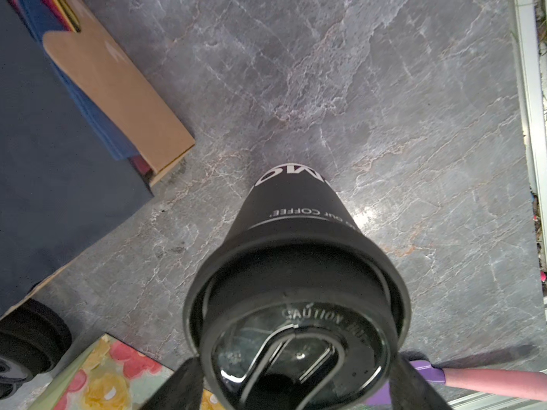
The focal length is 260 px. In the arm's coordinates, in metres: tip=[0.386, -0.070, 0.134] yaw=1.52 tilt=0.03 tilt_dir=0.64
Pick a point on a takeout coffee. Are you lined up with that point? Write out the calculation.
Takeout coffee: pixel (293, 226)
Where the gripper would land: (292, 366)
Gap right in the picture ≈ 0.001 m
Gap up in the picture ≈ 0.048 m
Picture right, in the arm's axes = (cos(yaw), sin(yaw)) = (cos(1.52), sin(1.52)) = (0.051, 0.999)
Picture up, in the arm's axes = (-sin(yaw), cos(yaw)) = (-0.999, 0.051)
Move = gap right · picture right + gap up · picture up = 0.001 · (0.051, 0.999) + 0.048 · (-0.999, 0.051) = (-0.048, 0.003) m
Target = tip + move = (0.386, -0.070) + (-0.048, 0.003) = (0.338, -0.067) m
Length of the move = √((-0.048)² + 0.003²) = 0.048 m
Lined up (within 0.02 m)? 0.048 ≥ 0.02, so no
